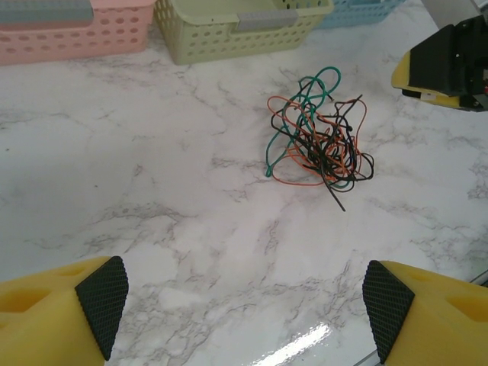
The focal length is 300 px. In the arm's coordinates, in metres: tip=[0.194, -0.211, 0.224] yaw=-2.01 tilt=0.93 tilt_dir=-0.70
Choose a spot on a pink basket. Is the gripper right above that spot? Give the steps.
Pink basket: pixel (117, 30)
Going straight down, the gripper lands at: (171, 290)
Gap right in the image ≈ -0.088 m
Gap up in the image ≈ 0.254 m
Image right, in the arm's axes = (cos(yaw), sin(yaw)) = (cos(-2.01), sin(-2.01)) = (-0.425, -0.905)
Image up, in the arm's axes = (-sin(yaw), cos(yaw)) = (0.905, -0.425)
Move = gap right * image right + gap up * image up = -0.088 * (-0.425, -0.905) + 0.254 * (0.905, -0.425) = (0.267, -0.028) m
Goal = tip + move = (0.194, -0.211) + (0.267, -0.028) = (0.461, -0.239) m
Length of the move = sqrt(0.267^2 + (-0.028)^2) = 0.268 m
Lined up (within 0.02 m)? 0.268 >= 0.02, so no
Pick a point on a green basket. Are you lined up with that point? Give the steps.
Green basket: pixel (202, 30)
Going straight down, the gripper lands at: (171, 290)
Gap right in the image ≈ -0.003 m
Gap up in the image ≈ 0.262 m
Image right, in the arm's axes = (cos(yaw), sin(yaw)) = (cos(-2.01), sin(-2.01)) = (-0.425, -0.905)
Image up, in the arm's axes = (-sin(yaw), cos(yaw)) = (0.905, -0.425)
Move = gap right * image right + gap up * image up = -0.003 * (-0.425, -0.905) + 0.262 * (0.905, -0.425) = (0.238, -0.109) m
Goal = tip + move = (0.194, -0.211) + (0.238, -0.109) = (0.432, -0.320) m
Length of the move = sqrt(0.238^2 + (-0.109)^2) = 0.262 m
Lined up (within 0.02 m)? 0.262 >= 0.02, so no
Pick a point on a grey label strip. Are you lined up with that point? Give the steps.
Grey label strip: pixel (258, 20)
Going straight down, the gripper lands at: (171, 290)
Gap right in the image ≈ 0.055 m
Gap up in the image ≈ 0.276 m
Image right, in the arm's axes = (cos(yaw), sin(yaw)) = (cos(-2.01), sin(-2.01)) = (-0.425, -0.905)
Image up, in the arm's axes = (-sin(yaw), cos(yaw)) = (0.905, -0.425)
Move = gap right * image right + gap up * image up = 0.055 * (-0.425, -0.905) + 0.276 * (0.905, -0.425) = (0.226, -0.167) m
Goal = tip + move = (0.194, -0.211) + (0.226, -0.167) = (0.420, -0.378) m
Length of the move = sqrt(0.226^2 + (-0.167)^2) = 0.281 m
Lined up (within 0.02 m)? 0.281 >= 0.02, so no
